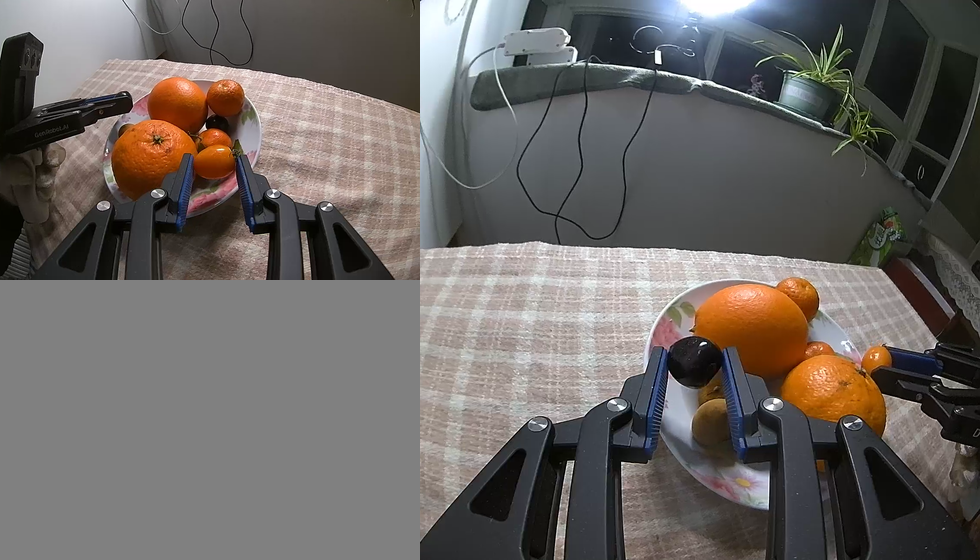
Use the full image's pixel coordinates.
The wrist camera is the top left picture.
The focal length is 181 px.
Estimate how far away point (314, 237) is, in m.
0.056
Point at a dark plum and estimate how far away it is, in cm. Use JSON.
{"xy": [216, 122], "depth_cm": 19.0}
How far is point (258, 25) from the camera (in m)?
0.486
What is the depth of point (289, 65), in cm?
53.4
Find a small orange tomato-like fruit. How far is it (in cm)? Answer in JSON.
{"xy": [214, 161], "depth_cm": 11.3}
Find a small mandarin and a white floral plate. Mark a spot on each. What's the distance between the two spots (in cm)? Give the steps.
Small mandarin: pixel (225, 97), depth ≈ 17.6 cm
White floral plate: pixel (253, 116), depth ≈ 18.0 cm
Difference across the image ≈ 3.5 cm
Depth difference = 18.0 − 17.6 = 0.4 cm
Total distance = √(difference across the image² + depth difference²) = √(3.5² + 0.4²) = 3.5 cm
